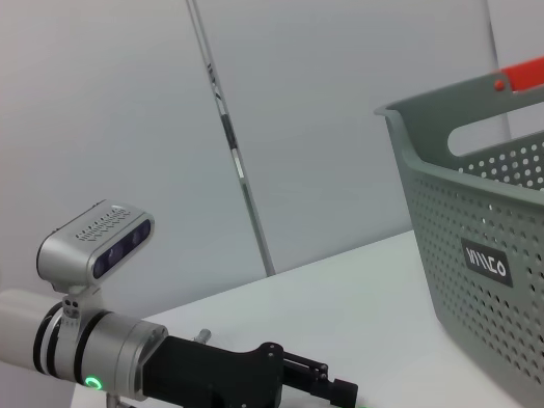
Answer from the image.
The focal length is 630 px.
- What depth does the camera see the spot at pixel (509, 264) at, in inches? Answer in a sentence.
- The camera is separated from the spot at pixel (509, 264) by 14.2 inches.
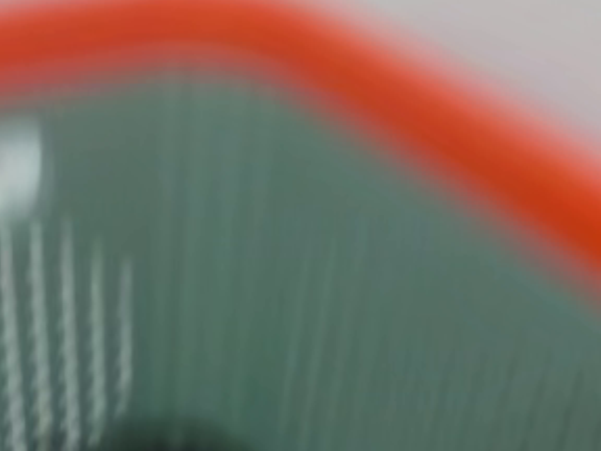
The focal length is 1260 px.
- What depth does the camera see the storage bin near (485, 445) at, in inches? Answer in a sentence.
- The camera is separated from the storage bin near (485, 445) by 14.8 inches.
